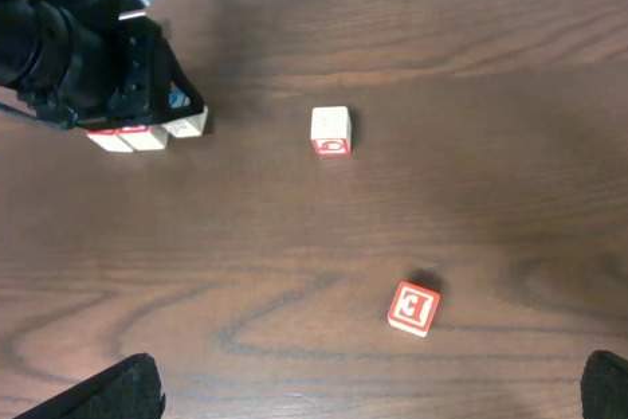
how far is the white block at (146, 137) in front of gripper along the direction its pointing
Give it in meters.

0.317 meters

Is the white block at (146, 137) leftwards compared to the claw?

yes

